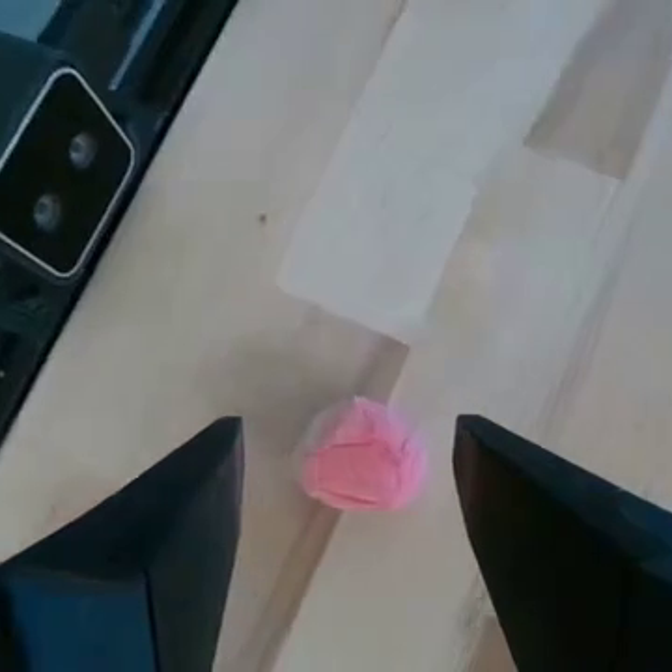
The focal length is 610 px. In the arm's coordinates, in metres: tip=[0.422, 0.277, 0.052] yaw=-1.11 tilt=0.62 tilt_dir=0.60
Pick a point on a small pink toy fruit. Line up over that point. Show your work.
Small pink toy fruit: pixel (363, 454)
Where the gripper would land: (354, 454)
Error right in the picture ≈ 0.002 m
Error up in the picture ≈ 0.000 m
Picture right, in the arm's axes = (cos(yaw), sin(yaw)) = (cos(-1.11), sin(-1.11)) = (0.445, -0.896)
Picture up, in the arm's axes = (-sin(yaw), cos(yaw)) = (0.896, 0.445)
Move = error right × picture right + error up × picture up = 0.002 × (0.445, -0.896) + 0.000 × (0.896, 0.445) = (0.001, -0.002) m
Target = tip + move = (0.422, 0.277) + (0.001, -0.002) = (0.423, 0.275) m
Length of the move = √(0.001² + (-0.002)²) = 0.002 m
Lined up to begin with (within 0.02 m)? 0.002 < 0.02, so yes
